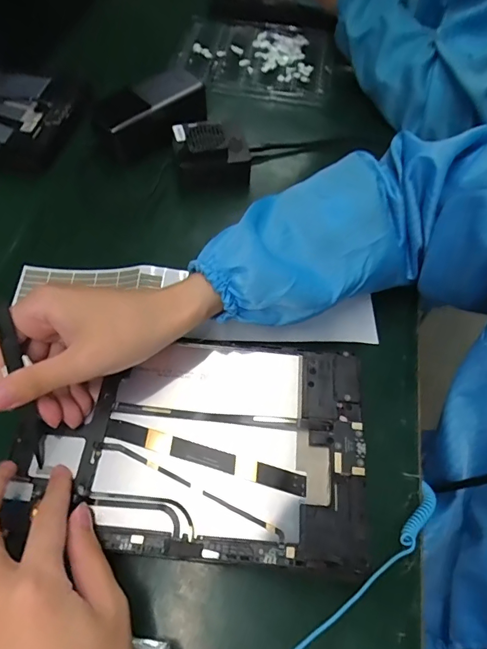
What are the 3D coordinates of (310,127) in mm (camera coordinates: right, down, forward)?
(85, -252, 525)

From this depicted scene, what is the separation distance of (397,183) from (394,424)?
0.197m

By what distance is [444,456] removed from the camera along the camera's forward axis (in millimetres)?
319

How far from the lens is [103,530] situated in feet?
0.858

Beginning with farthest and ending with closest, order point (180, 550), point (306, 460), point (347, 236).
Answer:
1. point (347, 236)
2. point (306, 460)
3. point (180, 550)

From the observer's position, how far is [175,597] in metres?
0.265

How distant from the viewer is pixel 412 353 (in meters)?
0.357

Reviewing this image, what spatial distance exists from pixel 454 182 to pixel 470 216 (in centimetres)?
3.4

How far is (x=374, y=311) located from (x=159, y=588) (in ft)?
0.868

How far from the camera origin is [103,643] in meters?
0.199

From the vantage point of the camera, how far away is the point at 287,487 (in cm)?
27.5

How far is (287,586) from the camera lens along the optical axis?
263 mm

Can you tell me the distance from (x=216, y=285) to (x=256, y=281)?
0.094 ft

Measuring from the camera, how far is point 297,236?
0.317 metres

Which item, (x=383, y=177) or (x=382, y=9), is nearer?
(x=383, y=177)

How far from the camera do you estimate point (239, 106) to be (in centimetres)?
54.4

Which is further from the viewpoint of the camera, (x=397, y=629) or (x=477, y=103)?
(x=477, y=103)

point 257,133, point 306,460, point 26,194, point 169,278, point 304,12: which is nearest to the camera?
point 306,460

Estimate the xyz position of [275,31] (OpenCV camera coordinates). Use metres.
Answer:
(0.047, -0.427, 0.598)

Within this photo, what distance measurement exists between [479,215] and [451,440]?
16.7 centimetres

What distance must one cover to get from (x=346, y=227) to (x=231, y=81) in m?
0.340

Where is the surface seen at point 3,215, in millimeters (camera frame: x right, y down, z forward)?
(-247, -112, 429)

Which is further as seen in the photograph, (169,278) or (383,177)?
(169,278)
